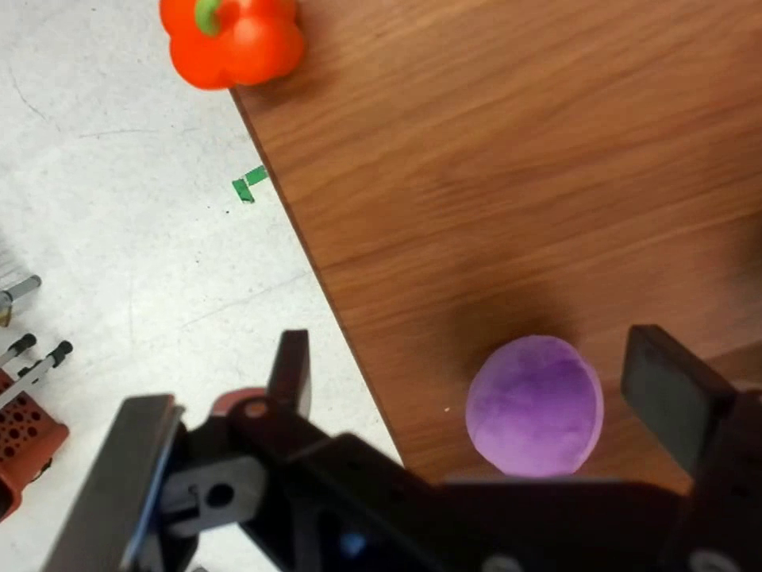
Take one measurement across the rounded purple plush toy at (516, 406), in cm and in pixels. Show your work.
True size ~ 5.8 cm
Opposite edges: (466, 406), (602, 406)
Size in pixels = 602 - 466 = 136 px
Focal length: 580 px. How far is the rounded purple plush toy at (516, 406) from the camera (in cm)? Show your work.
Distance = focal length * true size / size in pixels = 580 * 5.8 / 136 = 24.7 cm
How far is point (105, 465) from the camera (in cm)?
9.6
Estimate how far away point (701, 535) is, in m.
0.074
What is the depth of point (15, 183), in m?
1.127
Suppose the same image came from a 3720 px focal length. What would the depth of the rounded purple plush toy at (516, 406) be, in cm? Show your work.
Distance = focal length * true size / size in pixels = 3720 * 5.8 / 136 = 158.6 cm
